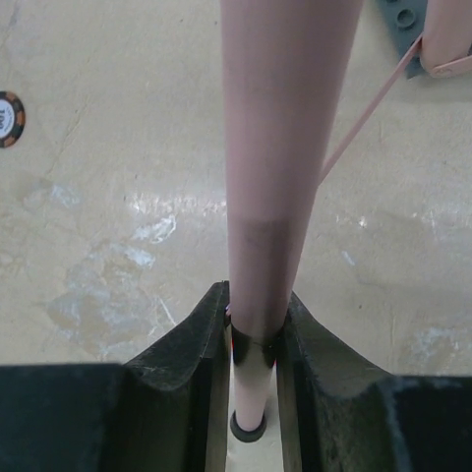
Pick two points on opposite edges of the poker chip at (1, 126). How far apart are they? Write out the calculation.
Actual size ≈ 3.9 cm
Opposite edges: (1, 91), (1, 147)
Size in pixels = 147 − 91 = 56 px
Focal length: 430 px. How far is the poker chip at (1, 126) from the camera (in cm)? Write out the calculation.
Distance = focal length × actual size / size in pixels = 430 × 3.9 / 56 = 29.9 cm
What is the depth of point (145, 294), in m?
0.267
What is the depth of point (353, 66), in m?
0.228
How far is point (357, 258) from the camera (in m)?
0.228
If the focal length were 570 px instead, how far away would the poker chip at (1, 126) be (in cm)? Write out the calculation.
Distance = focal length × actual size / size in pixels = 570 × 3.9 / 56 = 39.7 cm
